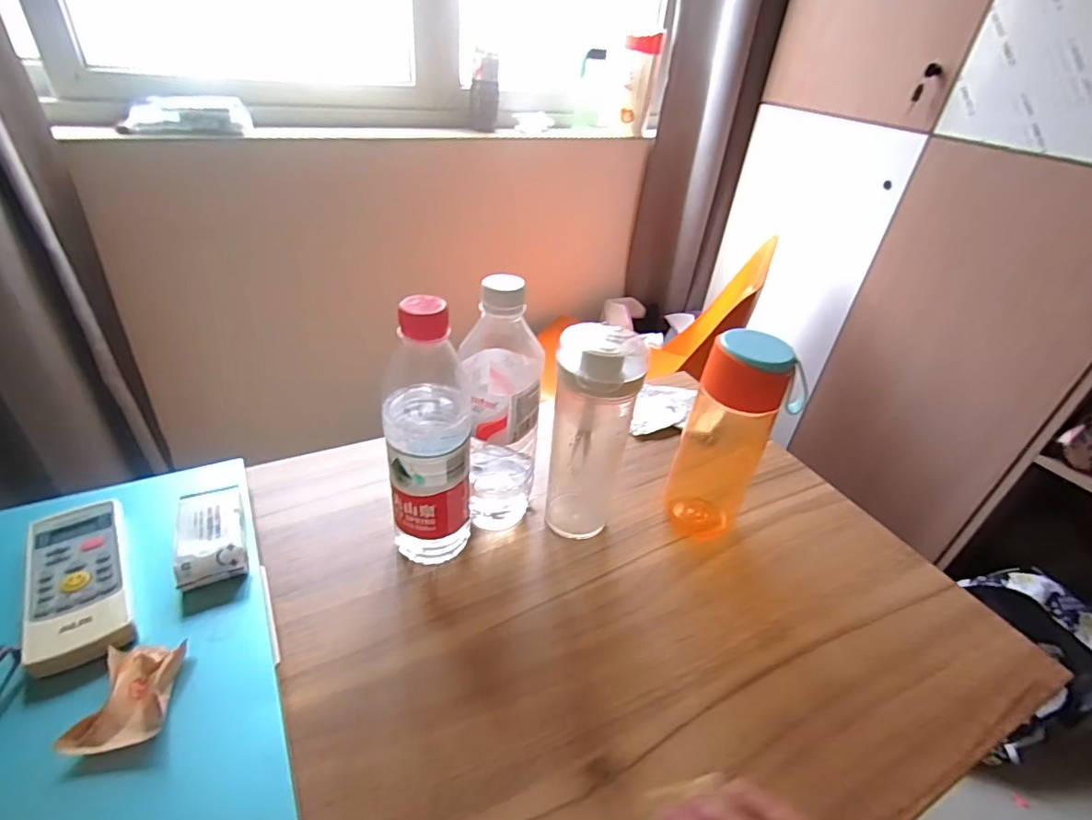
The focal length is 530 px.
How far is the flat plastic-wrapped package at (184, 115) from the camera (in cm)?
96.6
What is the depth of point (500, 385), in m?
0.414
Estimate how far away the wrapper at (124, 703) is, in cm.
31.6
